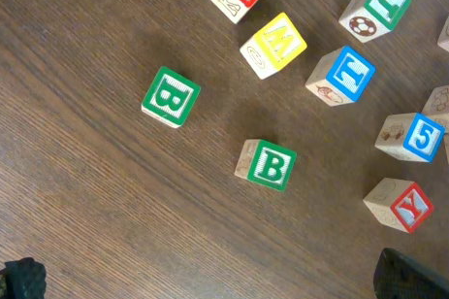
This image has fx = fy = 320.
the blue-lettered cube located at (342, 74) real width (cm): 3.9
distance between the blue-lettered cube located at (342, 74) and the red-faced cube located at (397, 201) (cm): 10.7
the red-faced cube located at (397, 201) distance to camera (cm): 24.1
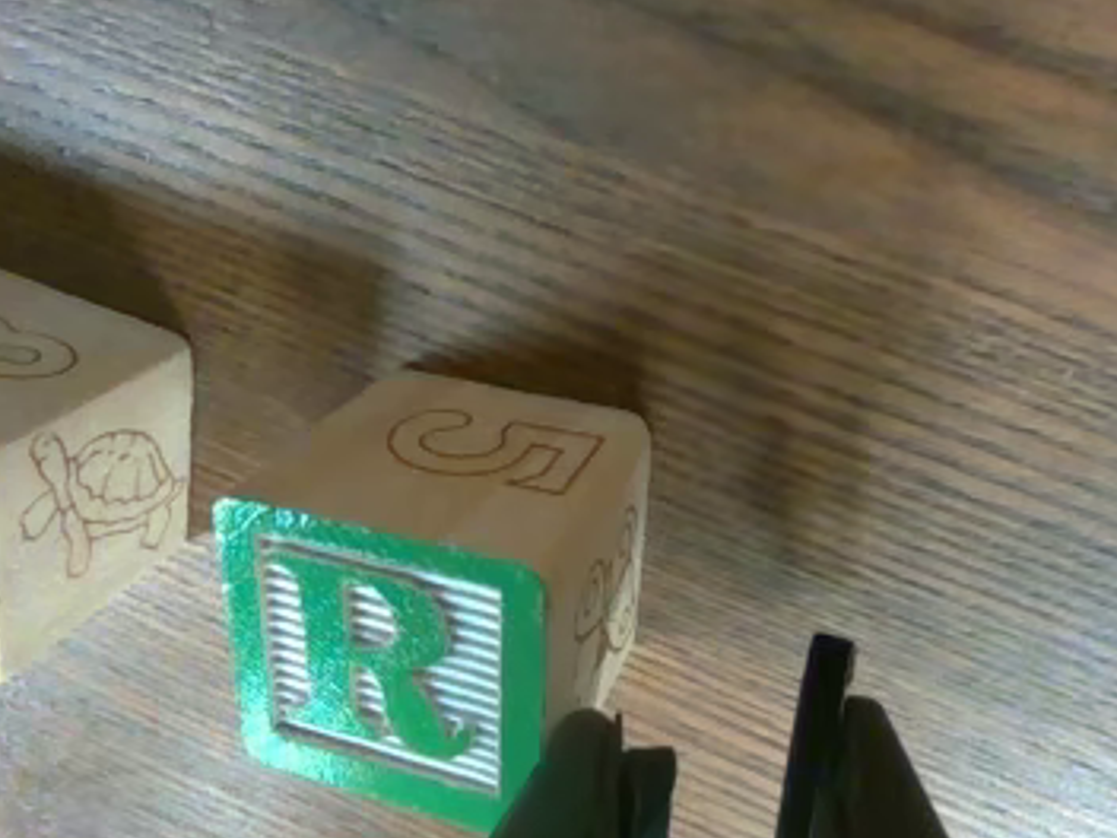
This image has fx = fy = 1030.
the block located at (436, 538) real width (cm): 4.1
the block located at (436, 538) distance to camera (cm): 8.7
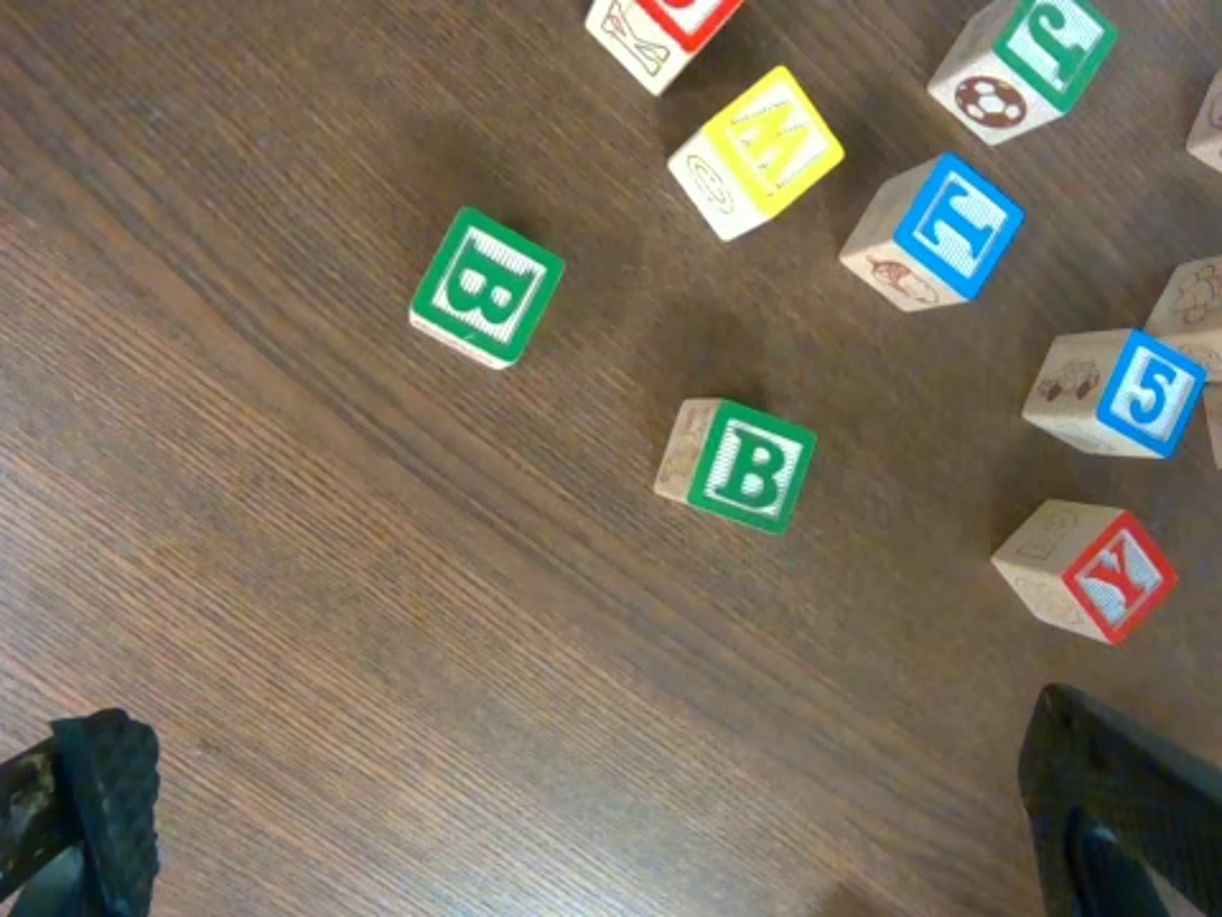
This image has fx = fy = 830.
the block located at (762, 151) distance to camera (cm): 21.6
